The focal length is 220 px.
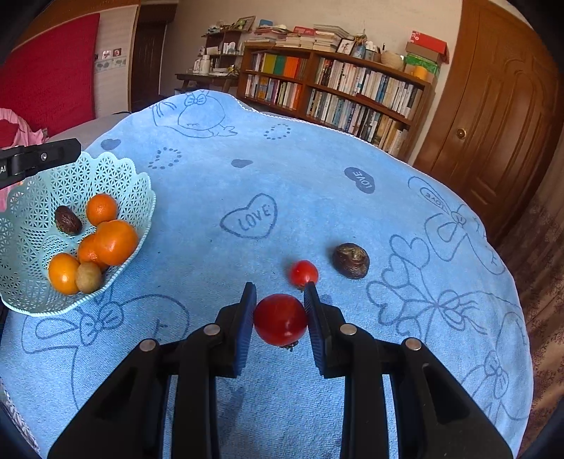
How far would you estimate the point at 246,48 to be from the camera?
1.430 m

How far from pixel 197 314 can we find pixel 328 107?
4.981 ft

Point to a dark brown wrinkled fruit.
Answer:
[68, 220]

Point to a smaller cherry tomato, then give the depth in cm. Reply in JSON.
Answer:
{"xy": [304, 273], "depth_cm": 18.5}

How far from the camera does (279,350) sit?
150mm

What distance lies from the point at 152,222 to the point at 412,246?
33.5 centimetres

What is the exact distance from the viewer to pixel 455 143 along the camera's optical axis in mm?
909

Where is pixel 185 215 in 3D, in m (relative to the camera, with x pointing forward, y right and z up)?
(0.231, -0.107, 0.020)

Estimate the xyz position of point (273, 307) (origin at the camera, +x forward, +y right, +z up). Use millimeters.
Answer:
(105, -3, -37)

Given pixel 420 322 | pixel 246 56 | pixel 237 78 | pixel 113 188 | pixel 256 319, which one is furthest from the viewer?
pixel 237 78

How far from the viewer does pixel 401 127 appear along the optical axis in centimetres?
100.5

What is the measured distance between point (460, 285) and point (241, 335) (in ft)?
1.052

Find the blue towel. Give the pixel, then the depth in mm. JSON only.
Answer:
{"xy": [317, 159], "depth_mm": 388}

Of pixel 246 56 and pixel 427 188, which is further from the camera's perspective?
pixel 246 56

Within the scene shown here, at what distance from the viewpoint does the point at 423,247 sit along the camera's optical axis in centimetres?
26.9

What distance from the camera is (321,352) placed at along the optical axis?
71 millimetres

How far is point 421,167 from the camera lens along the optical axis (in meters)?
1.148

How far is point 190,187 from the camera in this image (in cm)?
26.5

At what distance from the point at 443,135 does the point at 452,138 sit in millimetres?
60

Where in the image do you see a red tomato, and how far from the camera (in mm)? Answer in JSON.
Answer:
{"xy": [280, 320], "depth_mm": 100}

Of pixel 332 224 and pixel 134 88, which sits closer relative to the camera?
pixel 332 224
